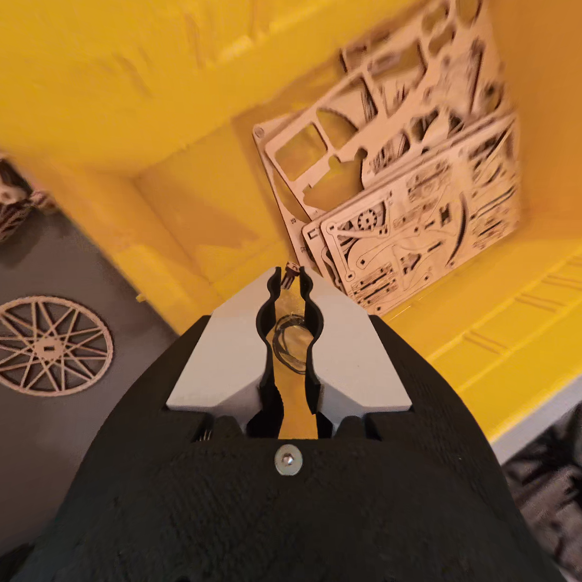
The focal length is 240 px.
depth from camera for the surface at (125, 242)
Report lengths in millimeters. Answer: 104 mm
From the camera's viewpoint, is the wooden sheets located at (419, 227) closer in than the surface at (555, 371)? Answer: no
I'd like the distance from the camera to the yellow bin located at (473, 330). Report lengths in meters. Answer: 0.174 m
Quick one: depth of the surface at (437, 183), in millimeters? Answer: 168 mm
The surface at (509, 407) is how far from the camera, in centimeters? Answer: 13.1 cm
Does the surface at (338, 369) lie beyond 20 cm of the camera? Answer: no
